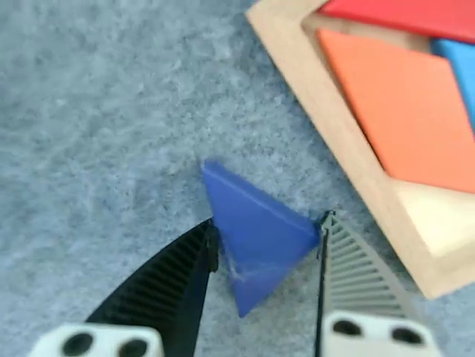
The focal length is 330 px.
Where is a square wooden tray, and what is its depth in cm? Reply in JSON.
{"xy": [426, 222], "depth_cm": 11.6}
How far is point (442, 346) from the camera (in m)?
0.148
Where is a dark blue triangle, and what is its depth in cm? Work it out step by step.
Location: (266, 237)
Edge pixels: (221, 239), (304, 217)
Span in pixels = √((304 − 221)² + (239 − 217)²) = 86 px
Real span ≈ 2.9 cm
Distance from the camera = focal length × real span ÷ span in pixels = 330 × 2.9 ÷ 86 = 11.1 cm
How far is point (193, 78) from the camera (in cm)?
9.6
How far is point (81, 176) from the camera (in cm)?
11.0
